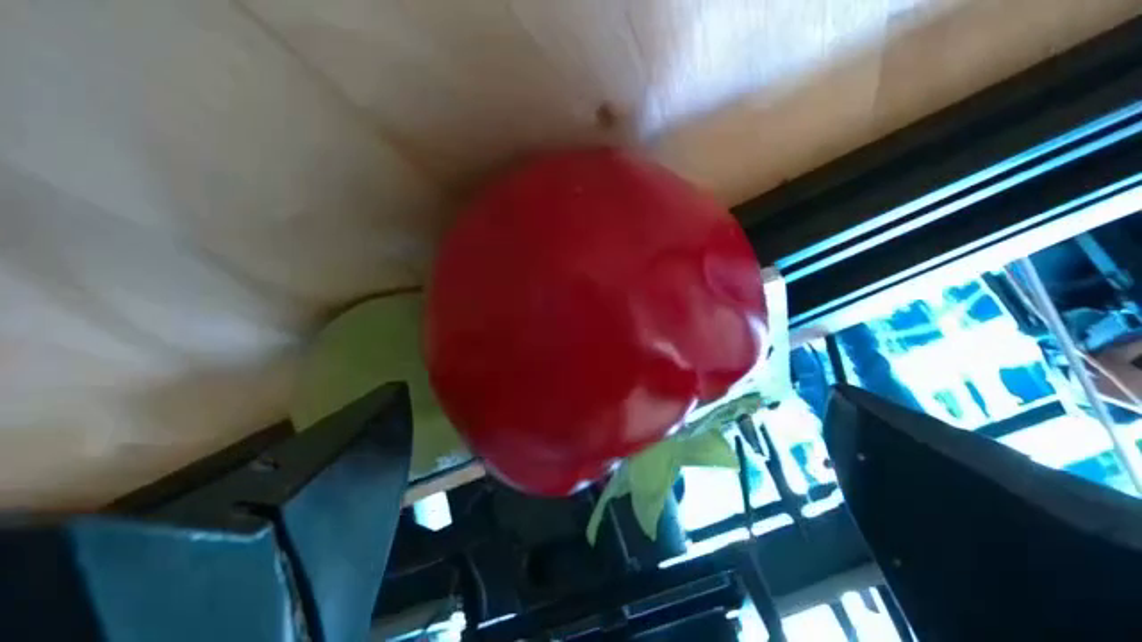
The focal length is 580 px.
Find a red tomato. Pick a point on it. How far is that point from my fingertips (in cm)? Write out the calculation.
Where the fingertips would meet: at (626, 418), depth ≈ 10.9 cm
Red tomato: at (598, 312), depth ≈ 9.9 cm
Forward = object depth - fingertip depth = 9.9 - 10.9 = -1.0 cm
Right of the fingertips ≈ -0.6 cm
Down from the fingertips ≈ -2.0 cm
Straight-line distance = √(forward² + right² + down²) = √((-1.0)² + (-0.6)² + (-2.0)²) = 2.3 cm
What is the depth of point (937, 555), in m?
0.076
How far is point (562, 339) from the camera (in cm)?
9.9
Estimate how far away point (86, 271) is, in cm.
12.7
